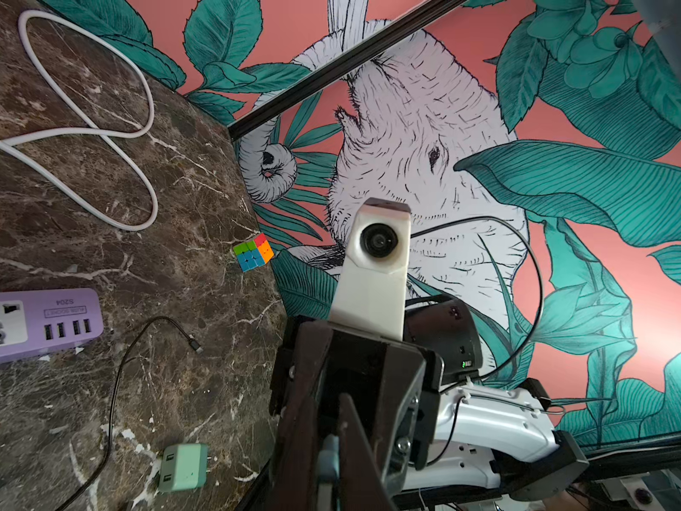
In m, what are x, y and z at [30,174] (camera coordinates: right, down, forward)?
(-0.340, -0.083, 0.293)

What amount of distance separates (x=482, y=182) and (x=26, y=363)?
794 millimetres

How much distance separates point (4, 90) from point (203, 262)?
0.308 m

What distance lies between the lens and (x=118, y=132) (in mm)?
407

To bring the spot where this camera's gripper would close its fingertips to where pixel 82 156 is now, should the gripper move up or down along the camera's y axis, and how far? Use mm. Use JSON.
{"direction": "up", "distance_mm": 169}

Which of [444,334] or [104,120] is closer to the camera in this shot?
[444,334]

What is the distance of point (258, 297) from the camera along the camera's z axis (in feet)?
2.090

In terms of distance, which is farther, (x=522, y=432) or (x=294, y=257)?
(x=294, y=257)

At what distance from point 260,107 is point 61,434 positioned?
793 millimetres

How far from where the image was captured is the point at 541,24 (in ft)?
2.141

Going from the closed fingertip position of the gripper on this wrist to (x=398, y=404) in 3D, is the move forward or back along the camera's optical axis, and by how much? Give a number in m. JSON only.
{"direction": "forward", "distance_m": 0.032}

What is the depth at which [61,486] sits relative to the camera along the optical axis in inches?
9.49

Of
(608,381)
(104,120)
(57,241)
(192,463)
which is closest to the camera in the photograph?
(57,241)

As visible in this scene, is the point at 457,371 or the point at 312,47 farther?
the point at 312,47

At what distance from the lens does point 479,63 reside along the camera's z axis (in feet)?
2.249

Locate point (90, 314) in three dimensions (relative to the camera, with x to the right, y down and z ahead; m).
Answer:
(-0.253, 0.056, 0.277)

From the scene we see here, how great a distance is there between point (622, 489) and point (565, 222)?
20.73 inches

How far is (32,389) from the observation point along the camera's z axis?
242mm

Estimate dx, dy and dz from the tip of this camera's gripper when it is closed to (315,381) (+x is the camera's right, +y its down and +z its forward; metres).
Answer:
(-0.007, 0.005, 0.035)

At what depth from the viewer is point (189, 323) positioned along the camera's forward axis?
0.430 m

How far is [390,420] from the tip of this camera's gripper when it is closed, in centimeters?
3.8

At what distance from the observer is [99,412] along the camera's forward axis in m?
0.284

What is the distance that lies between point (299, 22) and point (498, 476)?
0.817 m

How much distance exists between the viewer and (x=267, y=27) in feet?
1.975

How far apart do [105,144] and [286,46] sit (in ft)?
1.536

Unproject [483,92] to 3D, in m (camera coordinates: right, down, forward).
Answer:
(0.333, -0.360, 0.682)

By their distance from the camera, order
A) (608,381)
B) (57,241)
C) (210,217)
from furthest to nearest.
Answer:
(608,381)
(210,217)
(57,241)
